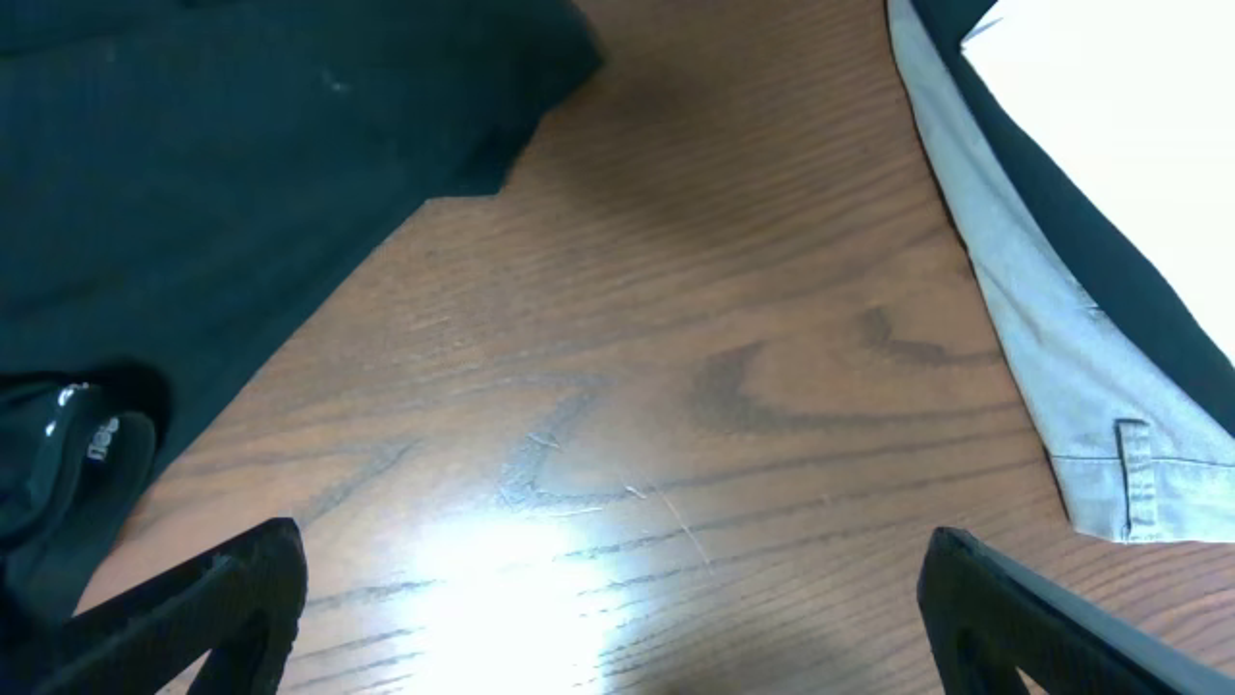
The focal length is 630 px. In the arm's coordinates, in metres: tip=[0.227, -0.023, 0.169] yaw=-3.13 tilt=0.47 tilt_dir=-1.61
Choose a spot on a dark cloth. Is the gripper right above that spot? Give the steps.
Dark cloth: pixel (1129, 290)
Spot straight below the gripper: (603, 440)
Gap right in the picture ≈ 0.208 m
Gap up in the picture ≈ 0.063 m
Picture right, in the arm's axes = (cos(yaw), sin(yaw)) = (cos(-3.13), sin(-3.13)) = (-1.000, -0.012)
Picture up, in the arm's axes = (-sin(yaw), cos(yaw)) = (0.012, -1.000)
Move = gap right · picture right + gap up · picture up = 0.208 · (-1.000, -0.012) + 0.063 · (0.012, -1.000) = (-0.207, -0.065) m
New position = tip + move = (0.227, -0.023) + (-0.207, -0.065) = (0.020, -0.088) m
Distance to move = √((-0.207)² + (-0.065)²) = 0.217 m
Lined up (within 0.02 m)? 0.217 ≥ 0.02, so no
